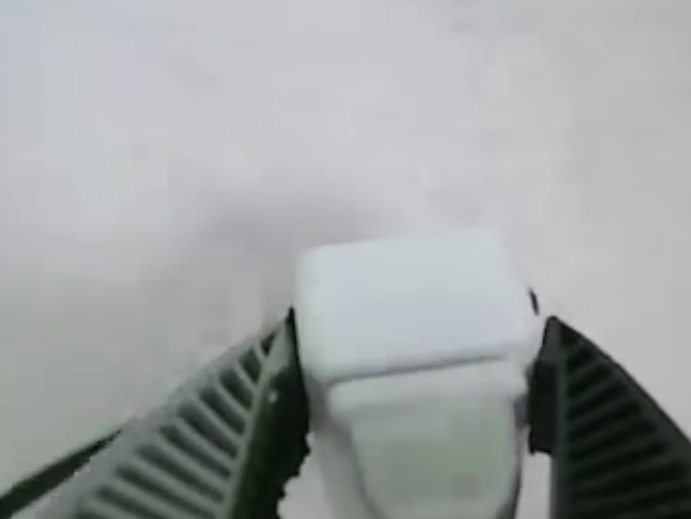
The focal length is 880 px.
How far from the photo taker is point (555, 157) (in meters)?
0.15

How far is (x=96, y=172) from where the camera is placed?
162 mm

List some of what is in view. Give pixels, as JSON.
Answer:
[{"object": "block", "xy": [412, 309]}]

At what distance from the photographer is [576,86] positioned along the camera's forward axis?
0.480 feet

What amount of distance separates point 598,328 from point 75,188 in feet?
0.33

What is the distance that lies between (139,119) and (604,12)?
0.08 meters

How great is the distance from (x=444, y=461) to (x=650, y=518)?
24 mm

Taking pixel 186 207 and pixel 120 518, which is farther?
pixel 186 207

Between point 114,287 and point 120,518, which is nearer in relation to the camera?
point 120,518

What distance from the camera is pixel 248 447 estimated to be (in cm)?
10.2

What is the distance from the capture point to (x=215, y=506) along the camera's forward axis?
0.310ft

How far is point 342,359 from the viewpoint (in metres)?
0.11

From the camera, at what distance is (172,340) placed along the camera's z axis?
17.6cm

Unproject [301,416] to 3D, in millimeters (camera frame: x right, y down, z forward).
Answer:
(-6, 20, 116)

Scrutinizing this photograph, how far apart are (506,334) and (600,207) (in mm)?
58

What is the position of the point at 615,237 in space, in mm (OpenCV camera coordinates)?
(49, -4, 158)

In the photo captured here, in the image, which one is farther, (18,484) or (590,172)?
(18,484)

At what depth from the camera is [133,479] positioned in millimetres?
97
